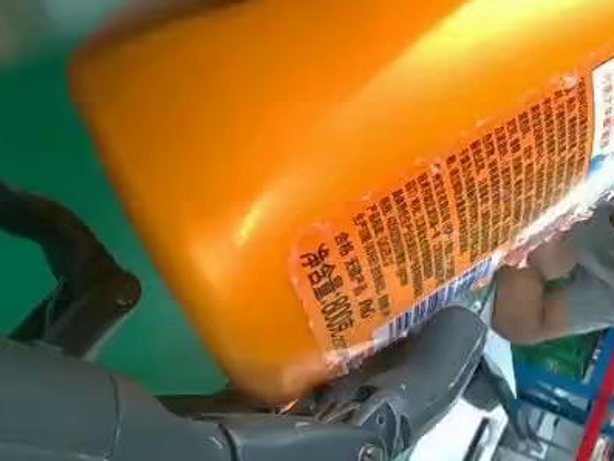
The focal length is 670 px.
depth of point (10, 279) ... 31 centimetres
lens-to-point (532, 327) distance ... 105 centimetres
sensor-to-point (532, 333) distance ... 106 centimetres
